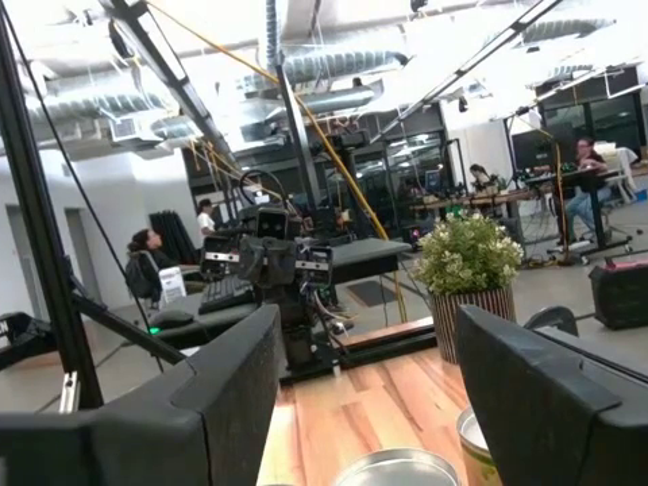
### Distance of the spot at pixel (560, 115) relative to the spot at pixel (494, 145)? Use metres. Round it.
0.9 m

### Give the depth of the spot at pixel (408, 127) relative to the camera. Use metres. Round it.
5.3 m

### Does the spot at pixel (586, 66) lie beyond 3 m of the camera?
yes

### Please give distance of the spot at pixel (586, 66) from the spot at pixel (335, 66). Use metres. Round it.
3.0 m

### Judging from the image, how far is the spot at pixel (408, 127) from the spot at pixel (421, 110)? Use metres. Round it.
0.3 m

